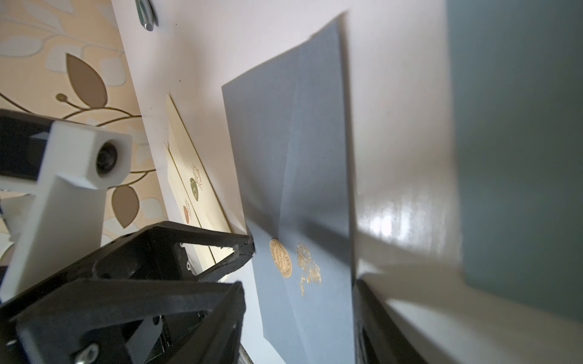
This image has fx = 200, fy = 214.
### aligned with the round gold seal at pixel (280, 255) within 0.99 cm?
No

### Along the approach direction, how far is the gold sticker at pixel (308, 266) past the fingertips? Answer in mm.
22

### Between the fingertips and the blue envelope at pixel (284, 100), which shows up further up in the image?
The blue envelope at pixel (284, 100)

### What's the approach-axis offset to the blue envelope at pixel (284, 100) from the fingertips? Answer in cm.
4.0

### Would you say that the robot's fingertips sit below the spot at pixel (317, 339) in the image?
No

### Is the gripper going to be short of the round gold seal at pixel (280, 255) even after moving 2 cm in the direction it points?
Yes

